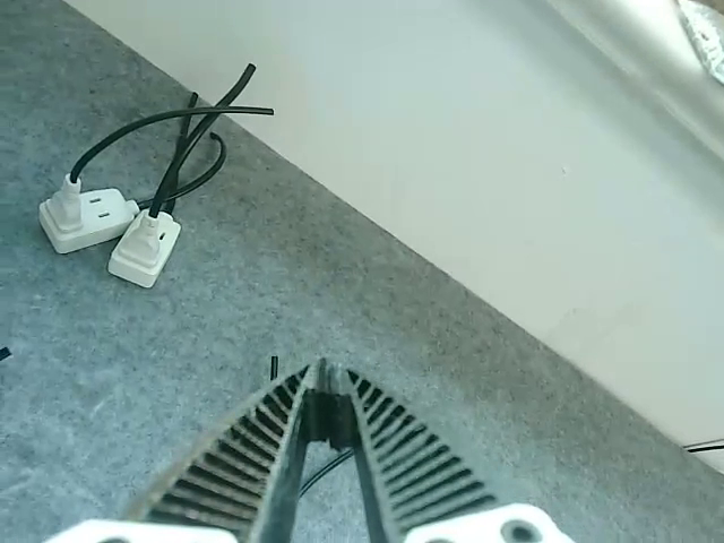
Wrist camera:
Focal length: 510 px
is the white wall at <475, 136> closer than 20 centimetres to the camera Nope
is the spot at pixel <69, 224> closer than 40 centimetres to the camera Yep
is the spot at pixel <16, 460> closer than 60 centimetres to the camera Yep
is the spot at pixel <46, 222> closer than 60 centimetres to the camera Yep
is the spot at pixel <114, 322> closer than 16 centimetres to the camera Nope
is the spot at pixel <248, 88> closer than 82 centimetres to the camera Yep
